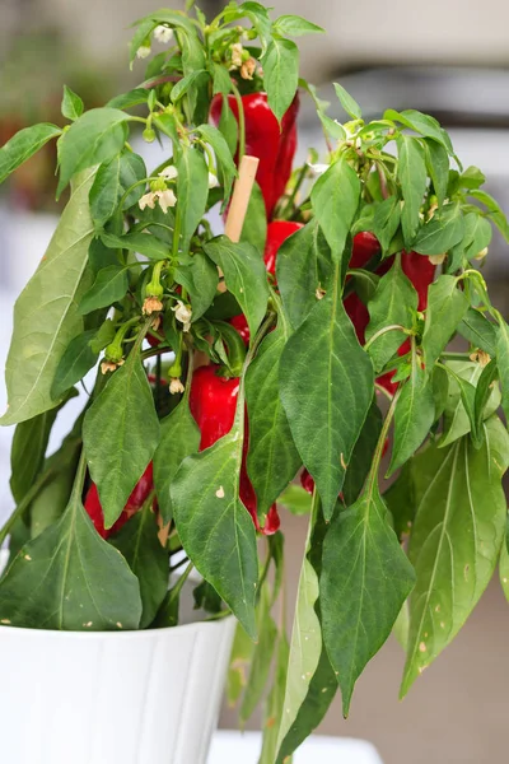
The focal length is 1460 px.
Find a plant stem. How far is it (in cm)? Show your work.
Position in the image: (241, 122)
Edges: (232, 82), (239, 164)
Size in pixels = sqrt((239 - 232)^2 + (164 - 82)^2) = 82 px
Real size ≈ 4.3 cm
Distance = focal length * real size / size in pixels = 1460 * 4.3 / 82 = 76.6 cm
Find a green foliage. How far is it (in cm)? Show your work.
Position in the image: (120, 436)
Edges: (107, 527), (132, 353)
Size in pixels = sqrt((132 - 107)^2 + (527 - 353)^2) = 176 px
Real size ≈ 8.3 cm
Distance = focal length * real size / size in pixels = 1460 * 8.3 / 176 = 68.9 cm
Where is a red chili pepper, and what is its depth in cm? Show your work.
Position in the image: (220, 424)
Edges: (200, 367), (267, 535)
Size in pixels = sqrt((267 - 200)^2 + (535 - 367)^2) = 181 px
Real size ≈ 9.0 cm
Distance = focal length * real size / size in pixels = 1460 * 9.0 / 181 = 72.6 cm
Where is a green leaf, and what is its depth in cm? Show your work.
Position in the image: (307, 655)
Edges: (281, 762), (317, 509)
Size in pixels = sqrt((317 - 281)^2 + (762 - 509)^2) = 256 px
Real size ≈ 12.3 cm
Distance = focal length * real size / size in pixels = 1460 * 12.3 / 256 = 70.1 cm
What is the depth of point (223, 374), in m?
0.726
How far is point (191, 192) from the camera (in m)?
0.654
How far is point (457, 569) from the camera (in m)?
0.743
